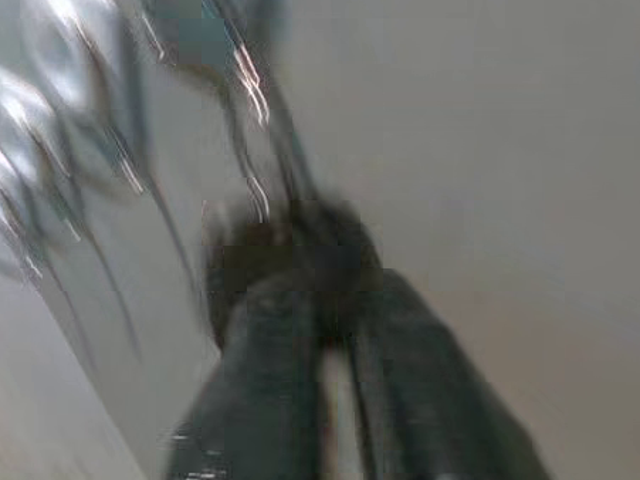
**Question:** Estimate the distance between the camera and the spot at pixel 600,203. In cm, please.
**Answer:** 8.5

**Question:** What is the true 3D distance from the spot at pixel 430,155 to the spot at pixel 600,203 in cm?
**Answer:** 2.7

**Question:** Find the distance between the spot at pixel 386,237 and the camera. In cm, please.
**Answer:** 11.0

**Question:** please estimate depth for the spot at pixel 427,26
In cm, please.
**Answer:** 9.0

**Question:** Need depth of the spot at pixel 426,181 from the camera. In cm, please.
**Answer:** 10.1

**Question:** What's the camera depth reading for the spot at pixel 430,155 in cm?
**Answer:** 9.8

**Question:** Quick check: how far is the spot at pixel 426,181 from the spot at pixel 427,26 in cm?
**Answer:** 2.5

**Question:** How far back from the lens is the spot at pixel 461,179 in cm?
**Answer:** 9.6

